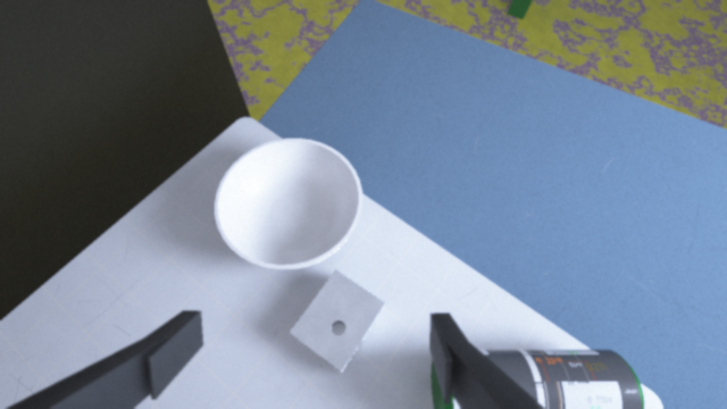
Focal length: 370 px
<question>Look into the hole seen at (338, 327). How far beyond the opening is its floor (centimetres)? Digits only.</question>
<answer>1.4</answer>
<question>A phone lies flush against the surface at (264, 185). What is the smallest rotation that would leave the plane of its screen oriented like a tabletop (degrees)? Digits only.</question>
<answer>39</answer>
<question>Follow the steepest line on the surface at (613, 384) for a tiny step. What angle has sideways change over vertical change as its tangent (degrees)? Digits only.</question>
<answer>85</answer>
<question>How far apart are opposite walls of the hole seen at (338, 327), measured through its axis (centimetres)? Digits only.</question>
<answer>1.1</answer>
